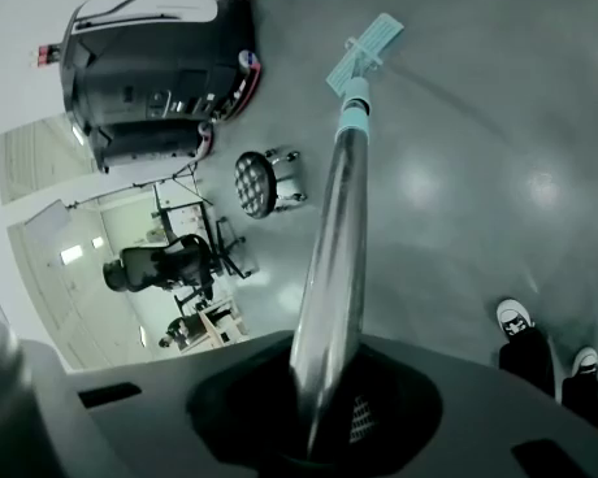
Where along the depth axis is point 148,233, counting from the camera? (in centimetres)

Around 567.3 cm

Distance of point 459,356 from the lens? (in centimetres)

Around 63.7 cm

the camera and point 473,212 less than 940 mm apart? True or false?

True

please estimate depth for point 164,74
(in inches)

Around 27.3 in

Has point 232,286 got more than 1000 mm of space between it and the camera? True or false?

True

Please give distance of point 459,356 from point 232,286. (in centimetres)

Around 258.5 cm

